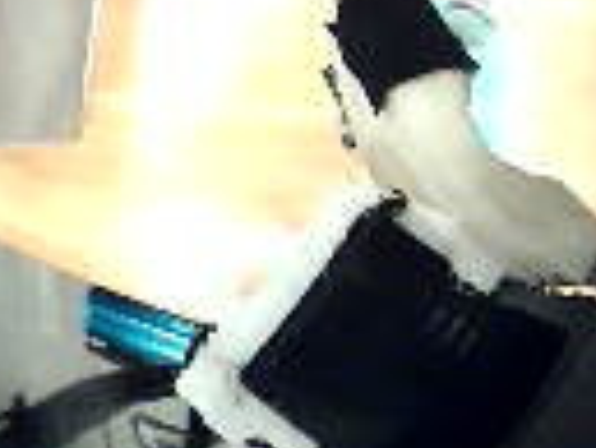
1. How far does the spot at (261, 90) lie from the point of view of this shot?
285 millimetres
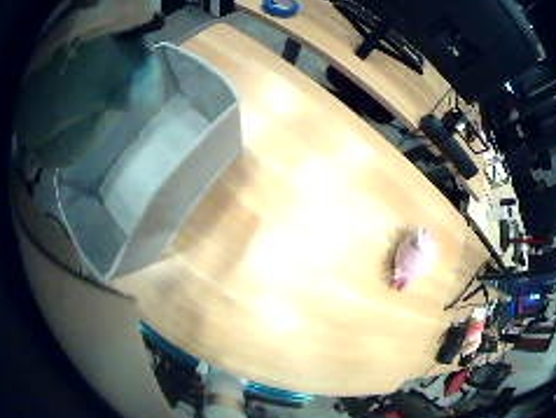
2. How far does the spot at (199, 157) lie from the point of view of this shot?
241 millimetres
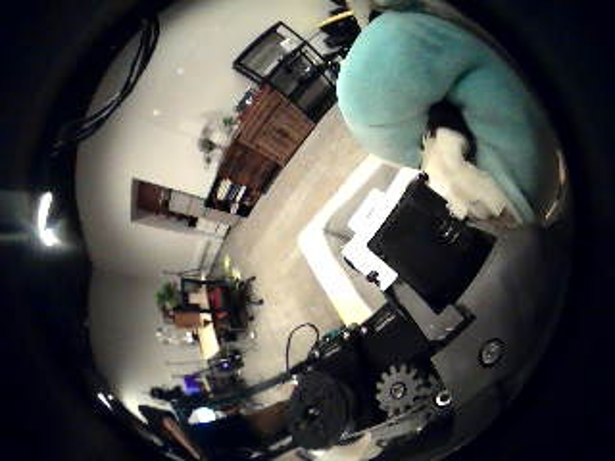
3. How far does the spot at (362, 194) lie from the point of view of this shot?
274 millimetres
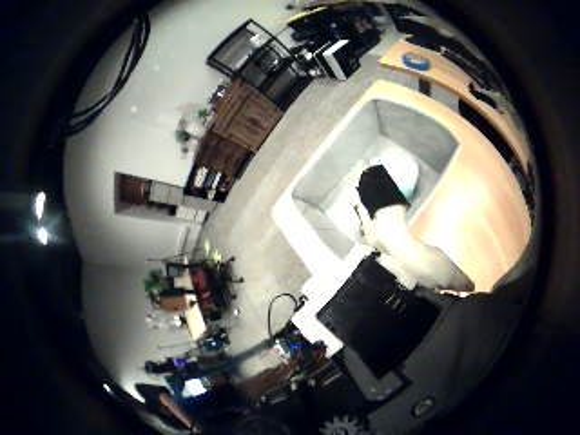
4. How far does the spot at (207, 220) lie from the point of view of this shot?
3006 millimetres
